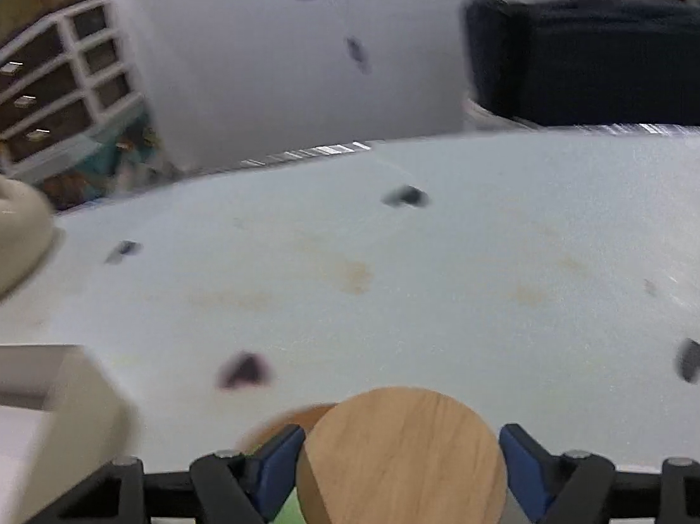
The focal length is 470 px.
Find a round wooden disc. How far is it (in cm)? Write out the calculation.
Pixel: (400, 473)
Edges: (297, 473), (506, 473)
Apparent span = 506 - 297 = 209 px
Physical span ≈ 5.4 cm
Depth = focal length · physical span / apparent span = 470 · 5.4 / 209 = 12.1 cm
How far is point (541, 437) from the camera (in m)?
0.190
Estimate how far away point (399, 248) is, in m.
0.295
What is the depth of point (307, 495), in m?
0.111
